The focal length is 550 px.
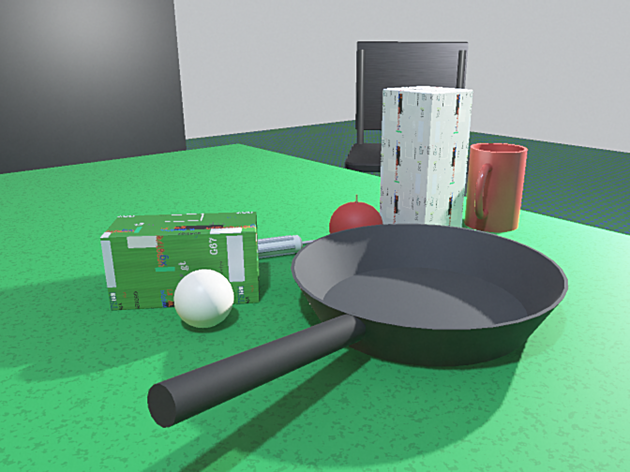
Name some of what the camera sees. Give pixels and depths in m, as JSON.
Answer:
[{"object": "pan", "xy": [390, 290], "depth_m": 0.535}, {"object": "box", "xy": [176, 252], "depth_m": 0.499}, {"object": "ball", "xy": [203, 299], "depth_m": 0.452}]

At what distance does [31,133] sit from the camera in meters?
1.68

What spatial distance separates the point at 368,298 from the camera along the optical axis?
20.47 inches

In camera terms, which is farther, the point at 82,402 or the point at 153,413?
the point at 82,402

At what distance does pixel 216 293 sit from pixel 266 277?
127 mm

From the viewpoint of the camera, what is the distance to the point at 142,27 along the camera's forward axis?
1.81 meters

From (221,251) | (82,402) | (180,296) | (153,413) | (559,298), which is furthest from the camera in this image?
(221,251)

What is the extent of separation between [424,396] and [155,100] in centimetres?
173.2

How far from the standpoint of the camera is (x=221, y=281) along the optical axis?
1.530 feet

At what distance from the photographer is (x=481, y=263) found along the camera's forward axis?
564mm

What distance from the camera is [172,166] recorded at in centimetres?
111.4

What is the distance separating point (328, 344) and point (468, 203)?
430 mm

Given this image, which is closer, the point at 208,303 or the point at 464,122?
the point at 208,303

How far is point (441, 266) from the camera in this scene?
585 millimetres

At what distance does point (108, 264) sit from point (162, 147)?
153.4cm

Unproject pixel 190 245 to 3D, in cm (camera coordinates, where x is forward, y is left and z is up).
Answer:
(49.8, 11.1, -0.9)

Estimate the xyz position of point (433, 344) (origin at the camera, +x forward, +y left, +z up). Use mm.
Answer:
(392, -85, -78)

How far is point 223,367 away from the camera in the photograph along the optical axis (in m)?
0.29
